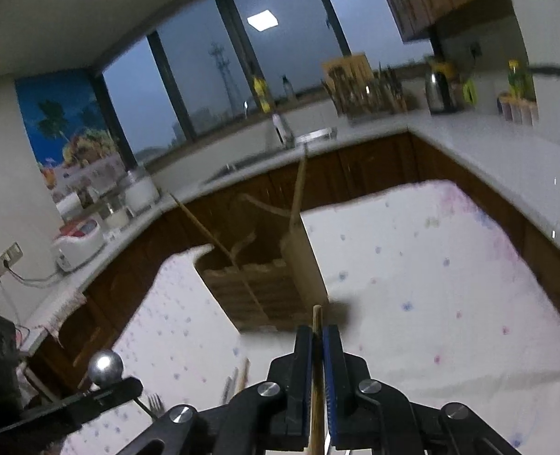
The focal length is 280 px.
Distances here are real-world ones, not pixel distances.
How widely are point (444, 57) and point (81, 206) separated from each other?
272.3 cm

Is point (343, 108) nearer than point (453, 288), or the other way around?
point (453, 288)

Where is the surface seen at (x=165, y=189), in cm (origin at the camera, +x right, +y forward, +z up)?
(-93.9, 217.8, 32.0)

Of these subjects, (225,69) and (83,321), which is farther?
(225,69)

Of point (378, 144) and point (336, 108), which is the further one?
point (336, 108)

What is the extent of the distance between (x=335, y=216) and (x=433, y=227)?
229mm

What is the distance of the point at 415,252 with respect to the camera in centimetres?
41.4

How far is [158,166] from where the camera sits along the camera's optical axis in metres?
2.109

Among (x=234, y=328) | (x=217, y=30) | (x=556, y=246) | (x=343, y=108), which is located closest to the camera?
(x=556, y=246)

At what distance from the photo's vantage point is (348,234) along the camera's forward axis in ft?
1.767

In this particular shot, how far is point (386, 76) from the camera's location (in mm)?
1466

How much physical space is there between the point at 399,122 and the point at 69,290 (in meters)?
1.747

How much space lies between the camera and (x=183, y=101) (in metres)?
2.010

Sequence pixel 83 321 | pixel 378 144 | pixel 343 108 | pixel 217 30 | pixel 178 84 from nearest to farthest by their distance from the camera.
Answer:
pixel 83 321, pixel 378 144, pixel 343 108, pixel 217 30, pixel 178 84

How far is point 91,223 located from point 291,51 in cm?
169.2

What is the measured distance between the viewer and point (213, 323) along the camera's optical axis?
46.7 centimetres

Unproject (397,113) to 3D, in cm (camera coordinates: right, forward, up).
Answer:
(67.9, 151.1, 70.3)

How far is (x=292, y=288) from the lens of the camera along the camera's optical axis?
33.6 cm

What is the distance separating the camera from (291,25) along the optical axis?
1.670m

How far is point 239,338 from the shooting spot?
0.405 meters

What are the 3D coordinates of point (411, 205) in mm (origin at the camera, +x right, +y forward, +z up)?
(269, 542, 51)

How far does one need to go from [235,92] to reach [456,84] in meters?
1.485

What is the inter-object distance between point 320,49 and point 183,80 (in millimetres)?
1058
